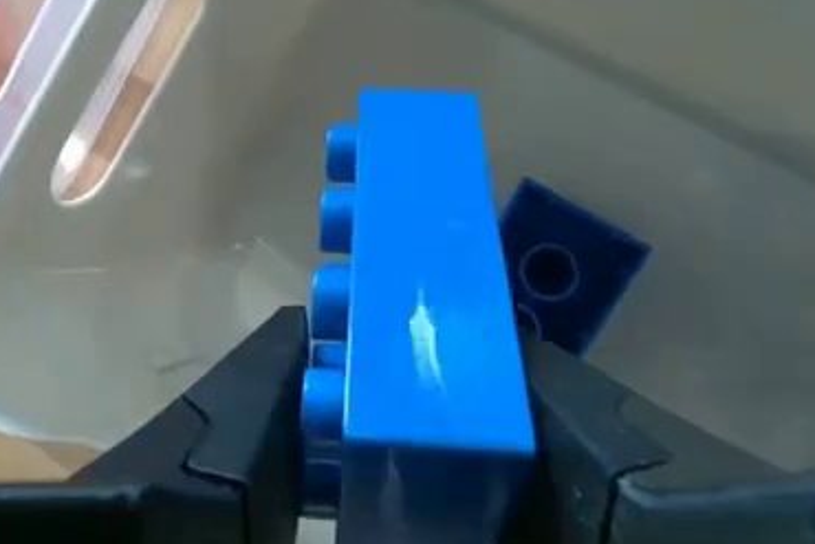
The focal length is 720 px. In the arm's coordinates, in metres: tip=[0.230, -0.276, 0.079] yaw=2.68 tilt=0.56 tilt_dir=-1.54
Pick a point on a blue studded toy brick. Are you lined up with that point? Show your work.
Blue studded toy brick: pixel (421, 287)
Going straight down, the gripper lands at: (388, 333)
Offset right in the image ≈ 0.009 m
Offset up in the image ≈ 0.007 m
Image right, in the arm's axes = (cos(yaw), sin(yaw)) = (cos(2.68), sin(2.68)) = (-0.895, 0.445)
Image up, in the arm's axes = (-sin(yaw), cos(yaw)) = (-0.445, -0.895)
Move = offset right × image right + offset up × image up = 0.009 × (-0.895, 0.445) + 0.007 × (-0.445, -0.895) = (-0.011, -0.002) m
Target = tip + move = (0.230, -0.276) + (-0.011, -0.002) = (0.219, -0.278) m
Length of the move = √((-0.011)² + (-0.002)²) = 0.011 m
Lined up (within 0.02 m)? 0.011 < 0.02, so yes
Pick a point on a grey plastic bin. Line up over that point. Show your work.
Grey plastic bin: pixel (263, 117)
Going straight down, the gripper lands at: (388, 333)
Offset right in the image ≈ -0.052 m
Offset up in the image ≈ 0.058 m
Image right, in the arm's axes = (cos(yaw), sin(yaw)) = (cos(2.68), sin(2.68)) = (-0.895, 0.445)
Image up, in the arm's axes = (-sin(yaw), cos(yaw)) = (-0.445, -0.895)
Move = offset right × image right + offset up × image up = -0.052 × (-0.895, 0.445) + 0.058 × (-0.445, -0.895) = (0.021, -0.075) m
Target = tip + move = (0.230, -0.276) + (0.021, -0.075) = (0.251, -0.351) m
Length of the move = √(0.021² + (-0.075)²) = 0.078 m
Lined up to begin with (within 0.02 m)? 0.078 ≥ 0.02, so no
